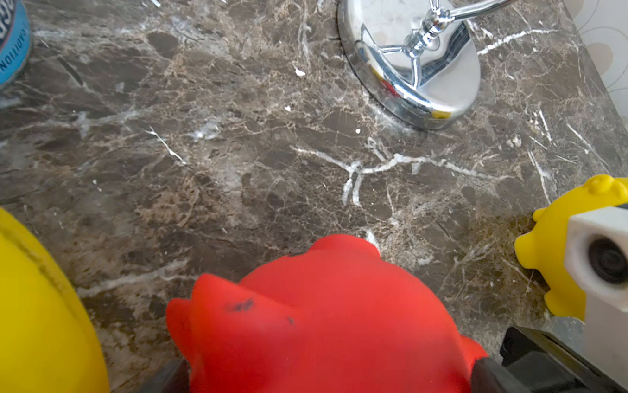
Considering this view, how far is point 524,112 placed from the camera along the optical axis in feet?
1.127

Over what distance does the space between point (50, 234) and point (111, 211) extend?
24 mm

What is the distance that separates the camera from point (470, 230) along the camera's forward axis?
250mm

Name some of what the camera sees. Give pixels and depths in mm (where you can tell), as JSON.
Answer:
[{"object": "chrome hook stand", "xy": [409, 48], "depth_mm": 251}, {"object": "red piggy bank", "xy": [319, 356]}]

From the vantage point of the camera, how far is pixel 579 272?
0.128 meters

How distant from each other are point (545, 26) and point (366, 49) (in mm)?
383

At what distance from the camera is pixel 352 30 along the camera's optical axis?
0.790 ft

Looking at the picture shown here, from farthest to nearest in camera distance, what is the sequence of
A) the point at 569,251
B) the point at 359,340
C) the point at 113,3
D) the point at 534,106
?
the point at 534,106
the point at 113,3
the point at 569,251
the point at 359,340

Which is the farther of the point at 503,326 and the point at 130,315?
the point at 503,326

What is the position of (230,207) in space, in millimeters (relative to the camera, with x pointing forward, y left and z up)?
(175, 46, -6)

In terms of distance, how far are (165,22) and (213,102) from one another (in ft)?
0.177

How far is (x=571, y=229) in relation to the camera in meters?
0.132

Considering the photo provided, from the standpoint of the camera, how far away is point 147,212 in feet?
0.517

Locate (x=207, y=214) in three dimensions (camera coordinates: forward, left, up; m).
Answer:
(0.169, 0.056, -0.009)

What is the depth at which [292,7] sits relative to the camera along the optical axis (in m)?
0.240

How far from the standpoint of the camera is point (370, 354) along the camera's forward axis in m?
0.087

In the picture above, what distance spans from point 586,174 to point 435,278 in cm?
29.4

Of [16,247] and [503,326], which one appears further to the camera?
[503,326]
